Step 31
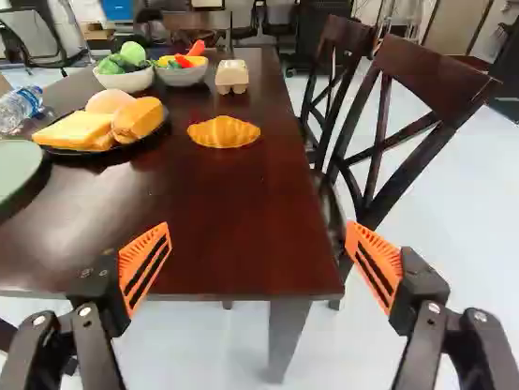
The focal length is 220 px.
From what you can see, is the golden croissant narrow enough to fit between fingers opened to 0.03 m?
No
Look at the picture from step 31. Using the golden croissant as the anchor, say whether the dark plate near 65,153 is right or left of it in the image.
Left
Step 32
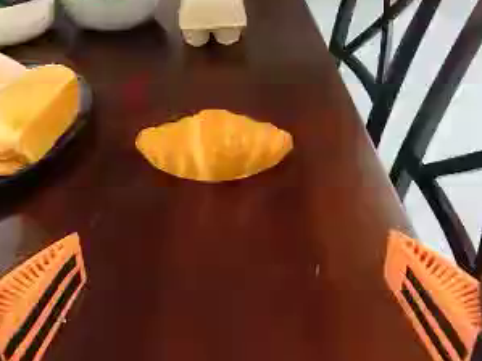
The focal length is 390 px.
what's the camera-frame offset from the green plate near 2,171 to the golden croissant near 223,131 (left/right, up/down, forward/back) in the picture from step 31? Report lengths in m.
Right 0.384 m; up 0.077 m; forward 0.044 m
